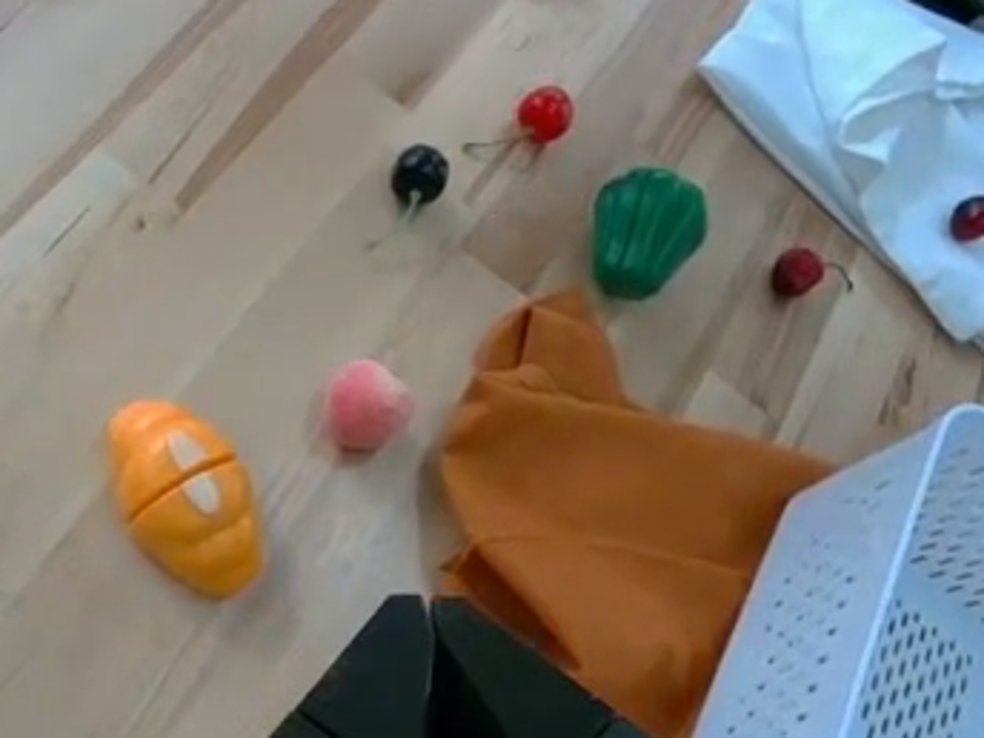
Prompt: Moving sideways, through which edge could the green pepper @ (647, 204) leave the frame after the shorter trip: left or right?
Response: right

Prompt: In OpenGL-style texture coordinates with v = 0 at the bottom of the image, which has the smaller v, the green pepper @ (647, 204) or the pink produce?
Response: the pink produce

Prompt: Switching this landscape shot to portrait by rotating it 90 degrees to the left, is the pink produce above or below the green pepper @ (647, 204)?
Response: below

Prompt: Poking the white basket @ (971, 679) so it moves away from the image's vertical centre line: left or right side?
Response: left

